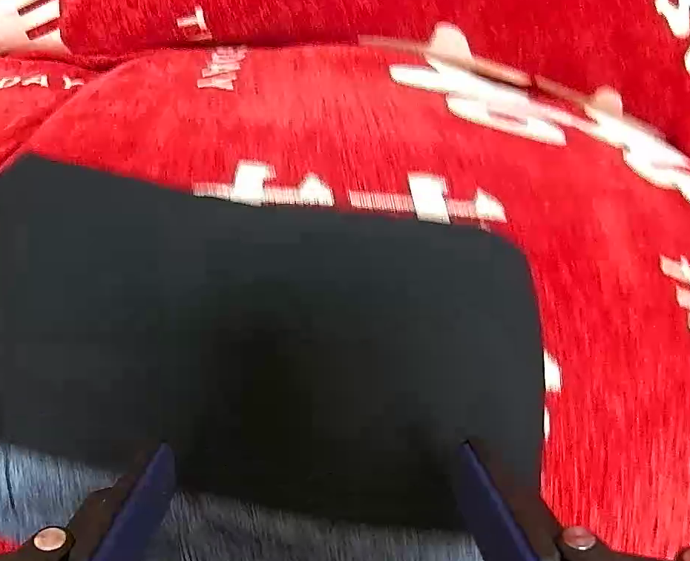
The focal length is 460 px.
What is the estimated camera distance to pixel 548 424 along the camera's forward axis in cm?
19.3

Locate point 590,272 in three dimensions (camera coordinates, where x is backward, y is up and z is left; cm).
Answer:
(-25.8, 0.8, -15.5)

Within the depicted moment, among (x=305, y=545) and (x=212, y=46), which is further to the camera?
(x=212, y=46)

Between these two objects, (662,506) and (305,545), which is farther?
(662,506)

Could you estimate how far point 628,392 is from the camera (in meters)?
0.209

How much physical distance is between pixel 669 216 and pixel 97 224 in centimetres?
43.7

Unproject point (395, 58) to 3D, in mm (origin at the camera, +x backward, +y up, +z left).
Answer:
(-422, 226, -53)

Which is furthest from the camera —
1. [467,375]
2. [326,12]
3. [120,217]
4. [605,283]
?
[326,12]

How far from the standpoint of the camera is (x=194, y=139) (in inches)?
11.79

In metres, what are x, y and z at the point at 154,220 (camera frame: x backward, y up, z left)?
(-0.204, 0.030, 0.090)

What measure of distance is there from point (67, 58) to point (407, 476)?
59.5 centimetres

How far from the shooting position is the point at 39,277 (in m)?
0.184

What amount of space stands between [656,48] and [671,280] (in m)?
0.284

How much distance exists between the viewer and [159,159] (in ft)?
0.918

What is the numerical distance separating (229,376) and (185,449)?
1.24 inches

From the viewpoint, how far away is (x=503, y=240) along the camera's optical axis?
20.2 cm

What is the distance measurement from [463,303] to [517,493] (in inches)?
3.97

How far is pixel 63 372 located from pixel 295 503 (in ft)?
0.355

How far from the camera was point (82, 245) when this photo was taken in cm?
19.5

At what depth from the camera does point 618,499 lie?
0.175m

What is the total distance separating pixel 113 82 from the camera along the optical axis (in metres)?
0.387

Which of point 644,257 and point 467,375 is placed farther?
point 644,257

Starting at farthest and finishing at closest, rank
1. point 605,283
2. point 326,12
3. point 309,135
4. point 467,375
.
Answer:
point 326,12 > point 309,135 > point 605,283 > point 467,375
